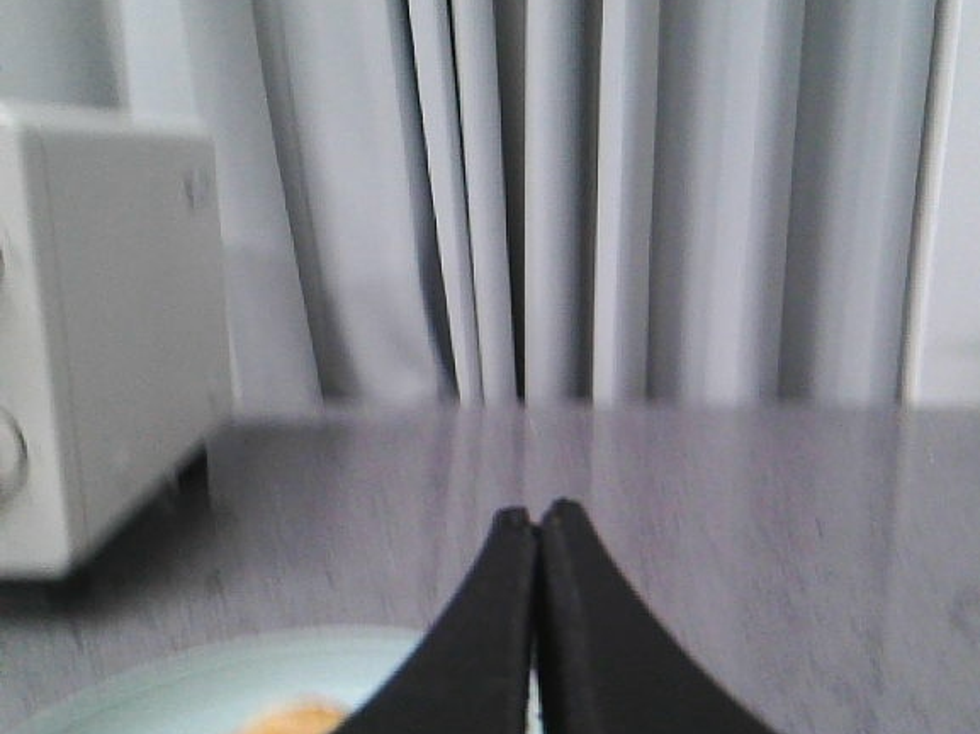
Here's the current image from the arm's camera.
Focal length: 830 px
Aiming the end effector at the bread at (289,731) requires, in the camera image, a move down.
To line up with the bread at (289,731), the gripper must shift left.
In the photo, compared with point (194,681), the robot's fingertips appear higher.
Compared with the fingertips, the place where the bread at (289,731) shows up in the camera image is lower.
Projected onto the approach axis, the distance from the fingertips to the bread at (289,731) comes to 0.104 m.
